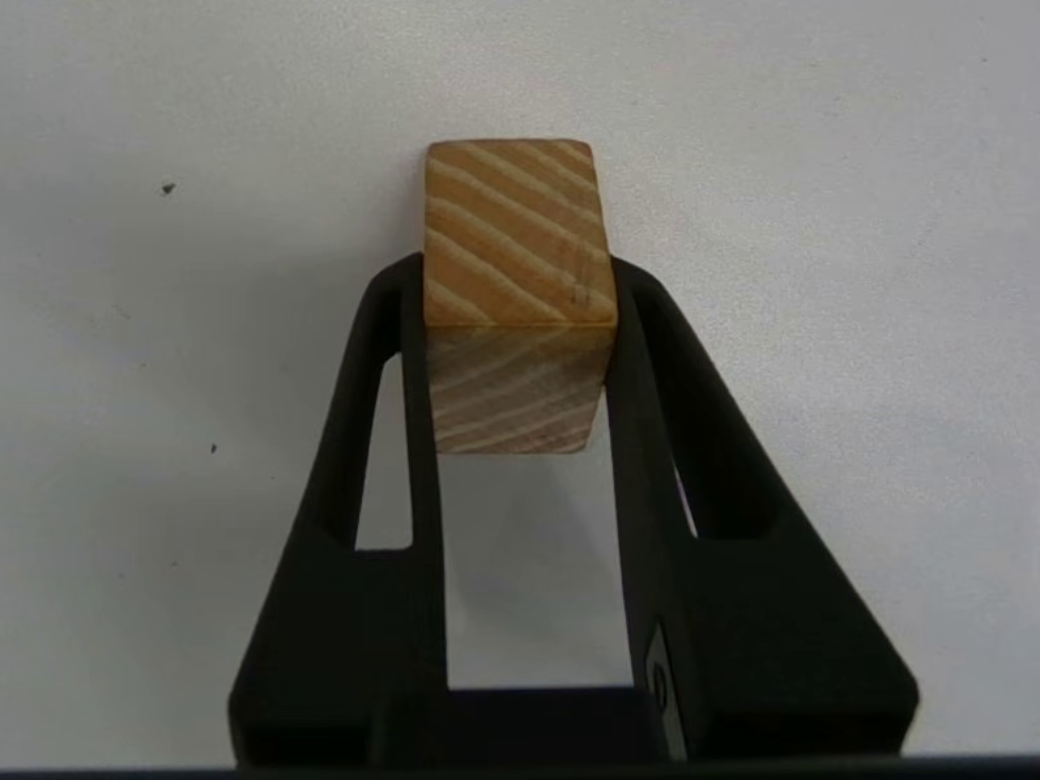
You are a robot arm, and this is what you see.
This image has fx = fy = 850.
Prompt: wondering how long the triangular building block located at (519, 272) is
Measure in cm. Format: JSON
Response: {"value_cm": 5}

Prompt: Please tell me the depth of the triangular building block located at (519, 272) as seen from the camera. Measure in cm. Format: JSON
Response: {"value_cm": 11}

Prompt: would the triangular building block located at (519, 272) be more than 1 centimeter across
Format: JSON
Response: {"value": true}

